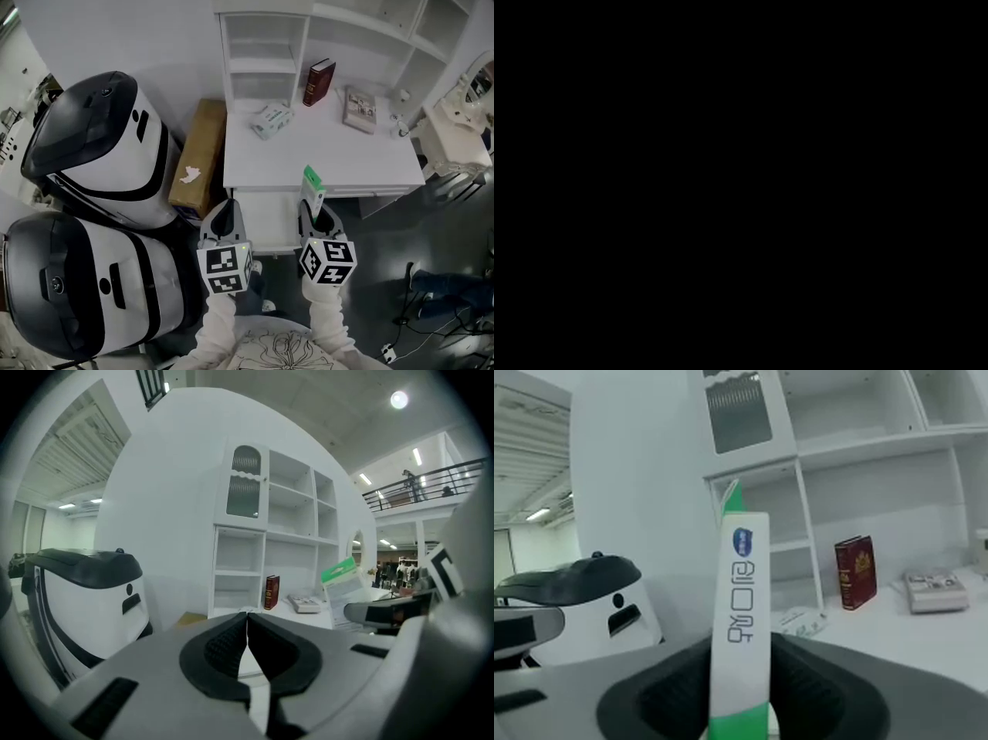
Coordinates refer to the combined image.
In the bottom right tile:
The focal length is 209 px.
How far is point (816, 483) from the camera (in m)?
0.820
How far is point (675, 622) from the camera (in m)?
1.068
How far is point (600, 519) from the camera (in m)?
1.170
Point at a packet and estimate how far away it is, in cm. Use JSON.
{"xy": [743, 618], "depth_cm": 9.2}
